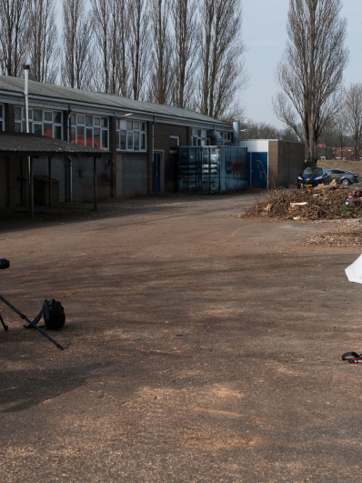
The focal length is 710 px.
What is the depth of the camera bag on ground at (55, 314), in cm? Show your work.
Opposite edges: (53, 298), (53, 329)
True span ≈ 33.8 cm
Span in pixels = 329 − 298 = 31 px
Distance = focal length × true span ÷ span in pixels = 710 × 33.8 ÷ 31 = 774.1 cm
